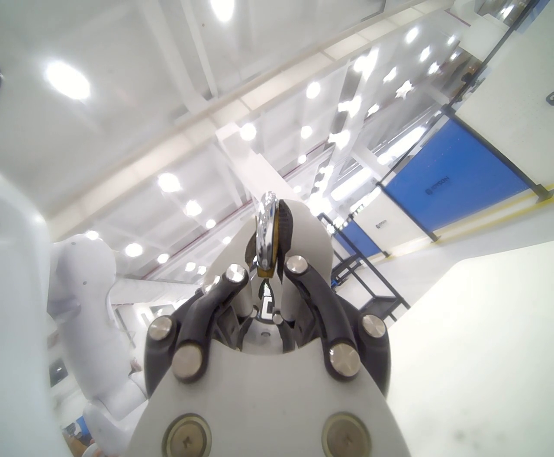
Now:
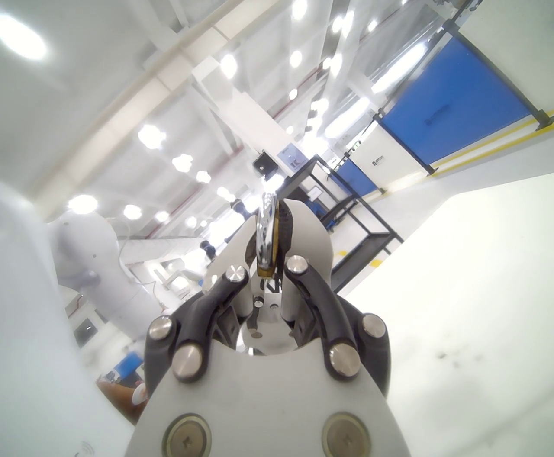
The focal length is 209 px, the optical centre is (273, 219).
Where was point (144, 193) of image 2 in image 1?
[150, 233]
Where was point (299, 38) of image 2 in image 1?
[311, 115]
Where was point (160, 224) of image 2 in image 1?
[158, 266]
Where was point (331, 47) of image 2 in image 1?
[338, 125]
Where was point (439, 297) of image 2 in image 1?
[452, 368]
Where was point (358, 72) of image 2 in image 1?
[362, 146]
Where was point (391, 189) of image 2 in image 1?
[395, 253]
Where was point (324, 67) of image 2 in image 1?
[330, 141]
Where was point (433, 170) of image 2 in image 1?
[437, 238]
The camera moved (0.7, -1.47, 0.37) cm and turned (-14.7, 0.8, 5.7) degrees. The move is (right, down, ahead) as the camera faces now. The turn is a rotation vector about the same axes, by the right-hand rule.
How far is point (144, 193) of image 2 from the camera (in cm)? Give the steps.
In image 1: (150, 233)
Lens distortion: small
Without the rotation = (150, 233) rotated by (14.7, -0.8, -5.7) degrees = (144, 192)
Parallax in y = 192 - 193 = -1 px, too small to triangulate
Estimated depth: about 437.6 cm
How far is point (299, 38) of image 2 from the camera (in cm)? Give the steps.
In image 1: (311, 115)
Lens distortion: too large to triangulate
Estimated depth: about 386.1 cm
